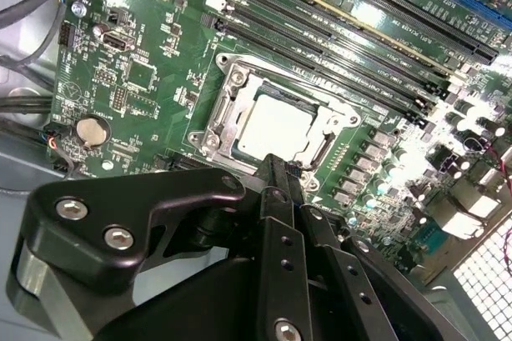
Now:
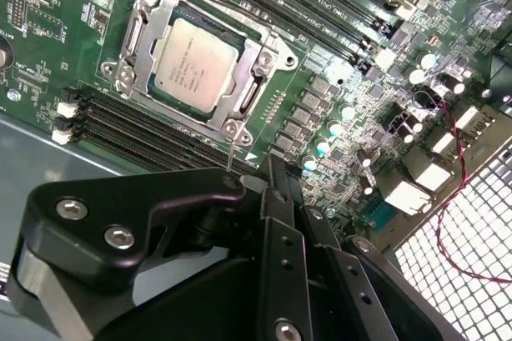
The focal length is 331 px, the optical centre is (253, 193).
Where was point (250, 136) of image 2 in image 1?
[317, 182]
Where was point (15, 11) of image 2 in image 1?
[116, 97]
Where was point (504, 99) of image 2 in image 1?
out of view
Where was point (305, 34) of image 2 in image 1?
[366, 98]
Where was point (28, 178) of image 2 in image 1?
hidden
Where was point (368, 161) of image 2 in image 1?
[423, 195]
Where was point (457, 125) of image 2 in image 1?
[503, 162]
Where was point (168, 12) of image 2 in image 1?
[253, 90]
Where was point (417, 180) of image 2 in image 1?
[469, 209]
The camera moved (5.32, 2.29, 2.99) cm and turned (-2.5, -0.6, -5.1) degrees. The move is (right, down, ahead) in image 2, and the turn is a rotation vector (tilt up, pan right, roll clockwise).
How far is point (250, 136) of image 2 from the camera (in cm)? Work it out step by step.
In image 1: (317, 182)
Lens distortion: small
With the camera's turn undone = (317, 182) rotated by (2.5, 0.6, 5.1) degrees = (322, 173)
Disparity in x = 322 - 250 = 72 px
Pixels from centre = 322 - 253 = 69 px
Depth = (focal length * move right - pixels from centre * move ahead) / disparity = (331 * 5.32 - 69 * 2.99) / 72 = (1760.92 - 206.31) / 72 = 1554.61 / 72 = 21.6 cm
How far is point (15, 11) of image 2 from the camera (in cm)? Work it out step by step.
In image 1: (116, 97)
Lens distortion: small
With the camera's turn undone = (116, 97) rotated by (2.5, 0.6, 5.1) degrees = (128, 70)
Disparity in x = 128 - 15 = 113 px
Pixels from centre = 128 - 253 = -125 px
Depth = (focal length * move right - pixels from centre * move ahead) / disparity = (331 * 5.32 - (-125) * 2.99) / 113 = (1760.92 - (-373.75)) / 113 = 2134.67 / 113 = 18.9 cm
